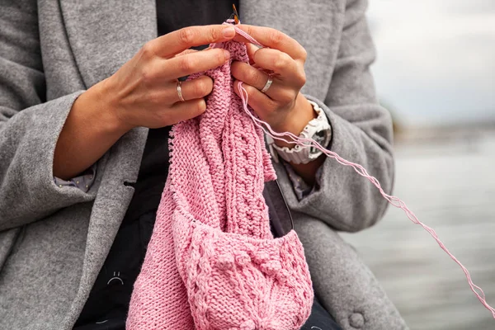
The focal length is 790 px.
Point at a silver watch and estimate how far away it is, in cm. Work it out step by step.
Location: (308, 132)
Opposite edges: (275, 162), (328, 123)
Size in the image = √((328 - 275)² + (162 - 123)²) = 66 px
True size ≈ 6.6 cm
Distance = focal length · true size / size in the image = 790 · 6.6 / 66 = 79.0 cm
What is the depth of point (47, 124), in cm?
74.3
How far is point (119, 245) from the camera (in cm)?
78.7
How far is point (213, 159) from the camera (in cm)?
69.7
